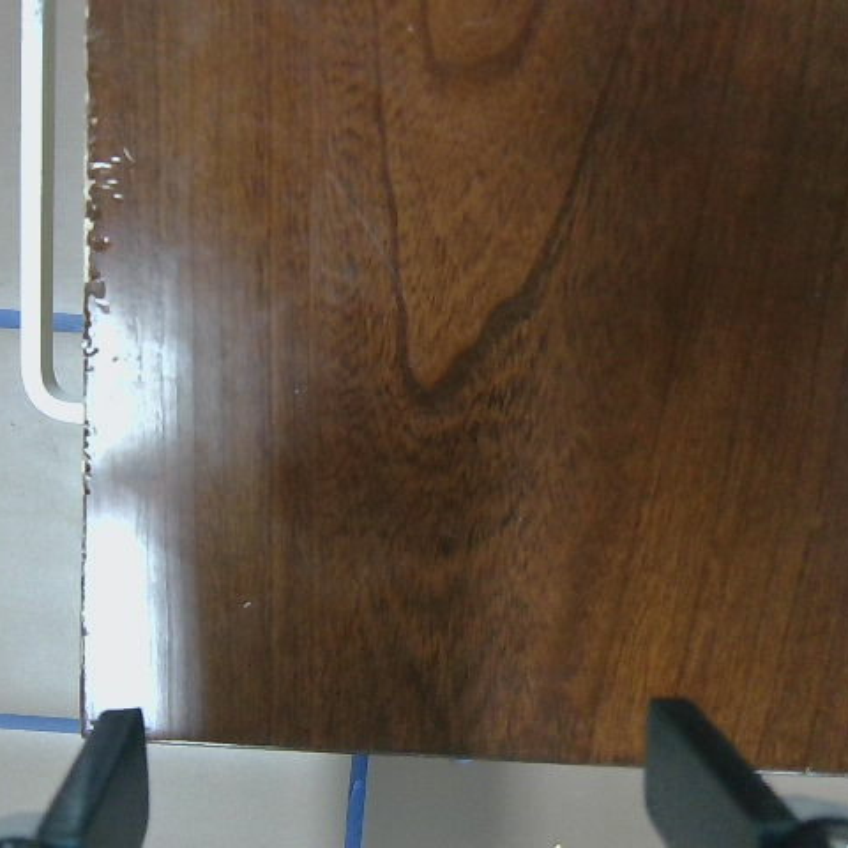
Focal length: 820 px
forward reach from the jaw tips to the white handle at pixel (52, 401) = 14.1 cm.
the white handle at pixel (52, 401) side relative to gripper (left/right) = Left.
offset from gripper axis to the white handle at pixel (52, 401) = Left by 11.2 cm, up by 5.1 cm.
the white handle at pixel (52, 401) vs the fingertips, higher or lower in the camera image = Higher.
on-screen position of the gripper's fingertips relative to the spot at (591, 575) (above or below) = Below.
